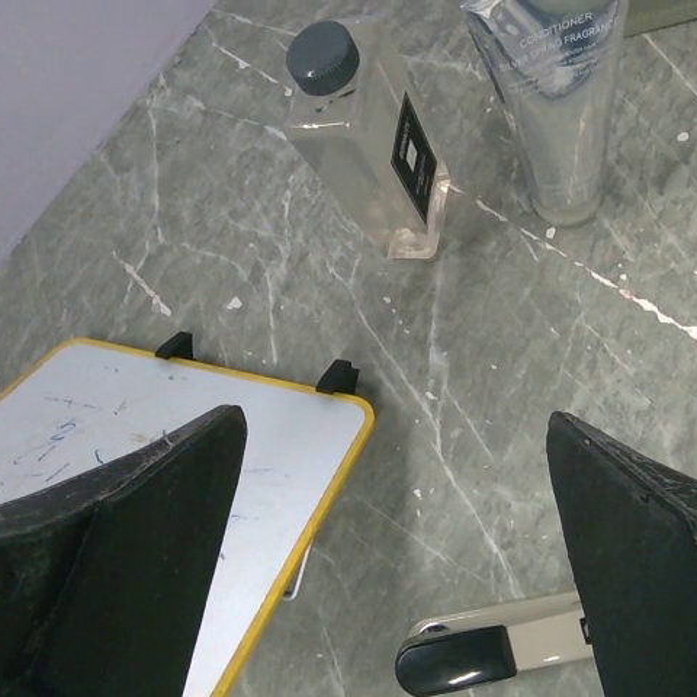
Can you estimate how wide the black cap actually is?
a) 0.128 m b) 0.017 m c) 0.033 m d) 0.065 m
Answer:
c)
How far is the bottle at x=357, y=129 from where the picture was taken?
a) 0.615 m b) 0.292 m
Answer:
b)
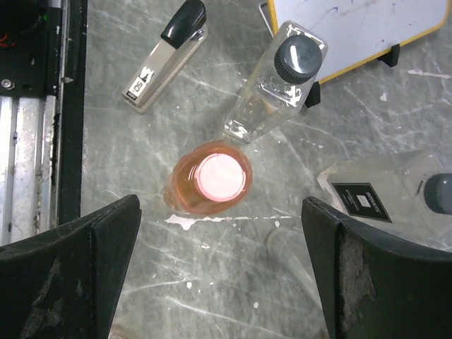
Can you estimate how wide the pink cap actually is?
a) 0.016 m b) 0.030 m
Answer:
b)
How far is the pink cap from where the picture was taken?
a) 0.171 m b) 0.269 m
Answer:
a)
